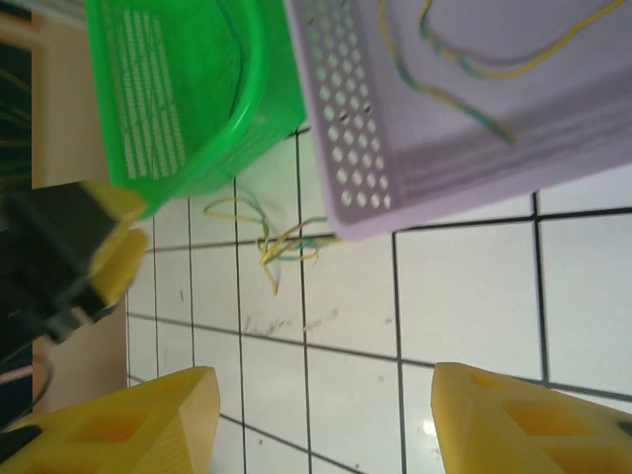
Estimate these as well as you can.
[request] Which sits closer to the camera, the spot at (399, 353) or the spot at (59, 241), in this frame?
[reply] The spot at (59, 241).
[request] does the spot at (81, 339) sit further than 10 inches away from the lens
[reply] Yes.
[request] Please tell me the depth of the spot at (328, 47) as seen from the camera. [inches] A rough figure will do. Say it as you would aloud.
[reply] Eleven inches.
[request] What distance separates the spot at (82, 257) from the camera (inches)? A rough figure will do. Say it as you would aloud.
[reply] Nine inches.
